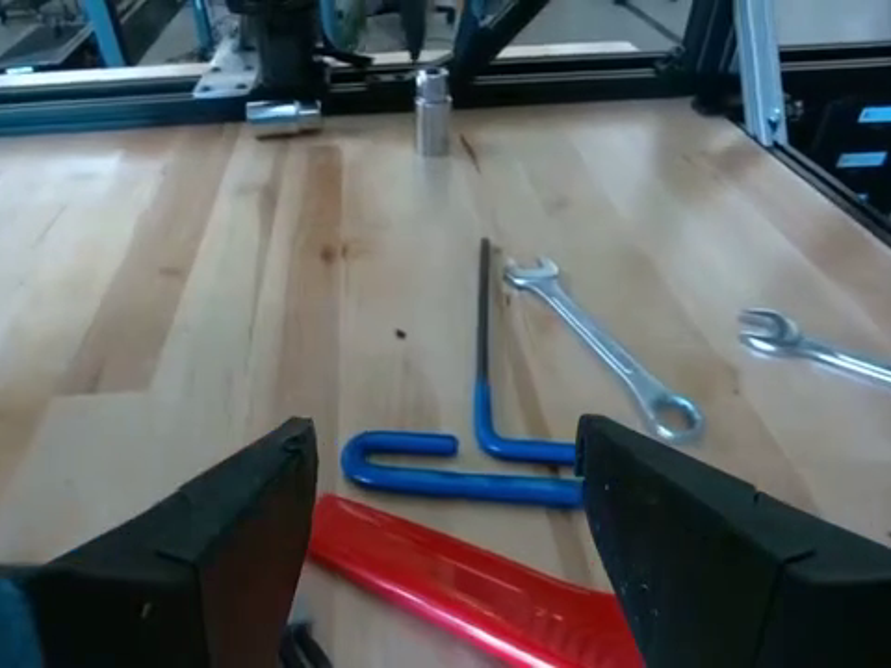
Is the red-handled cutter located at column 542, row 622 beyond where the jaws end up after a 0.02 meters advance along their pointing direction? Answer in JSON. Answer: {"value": true}
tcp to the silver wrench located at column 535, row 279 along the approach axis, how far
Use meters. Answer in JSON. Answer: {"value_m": 0.22}
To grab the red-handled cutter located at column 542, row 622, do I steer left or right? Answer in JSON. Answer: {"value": "right"}
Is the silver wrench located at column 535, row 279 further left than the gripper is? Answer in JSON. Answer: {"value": false}
